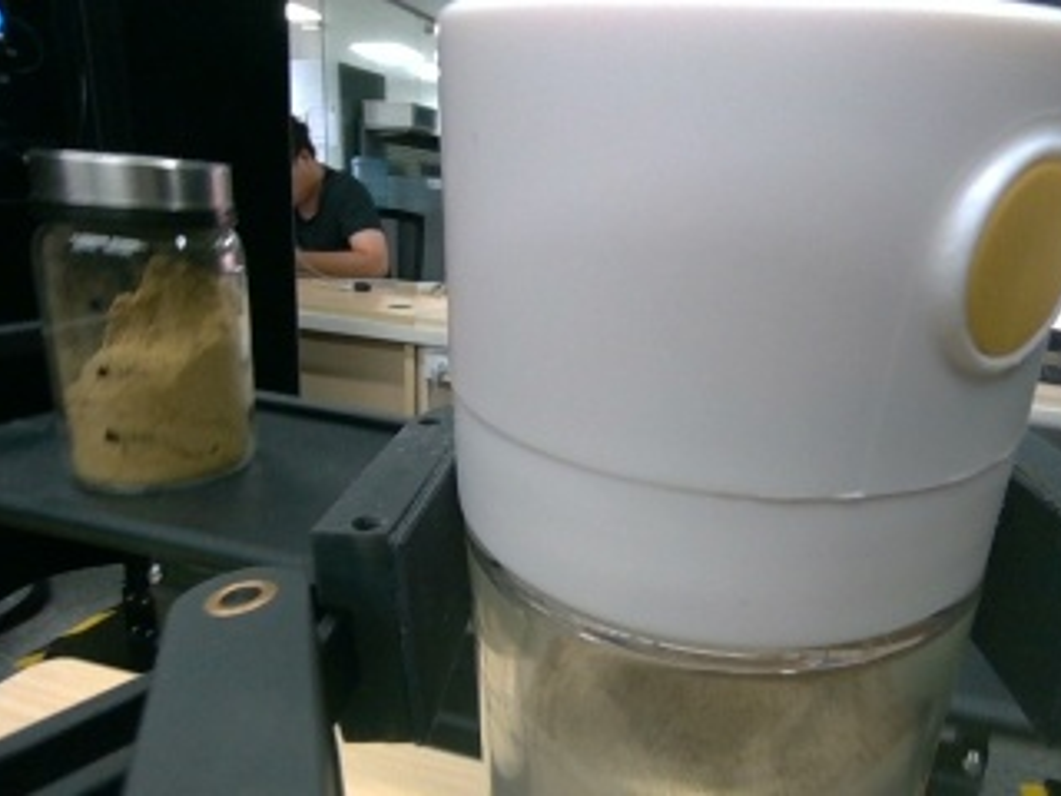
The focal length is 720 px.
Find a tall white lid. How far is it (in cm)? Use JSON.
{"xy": [767, 363], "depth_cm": 5.4}
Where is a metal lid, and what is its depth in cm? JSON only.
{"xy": [130, 184], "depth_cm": 20.9}
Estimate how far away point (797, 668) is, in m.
0.065
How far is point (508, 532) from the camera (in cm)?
7.0
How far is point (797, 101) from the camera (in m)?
0.048
